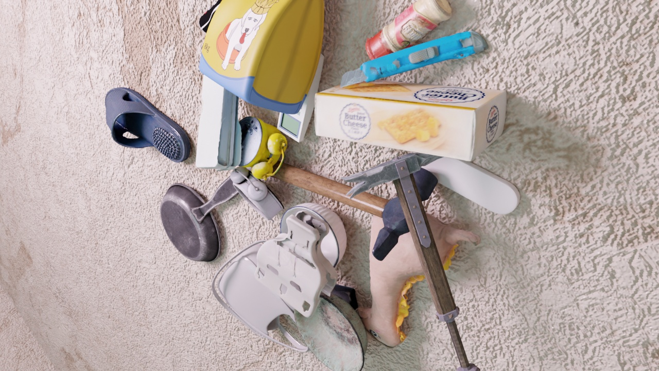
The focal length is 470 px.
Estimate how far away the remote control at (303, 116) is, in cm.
71.0
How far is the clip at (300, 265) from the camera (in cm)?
73.3
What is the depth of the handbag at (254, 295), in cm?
89.0
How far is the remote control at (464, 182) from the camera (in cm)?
60.6
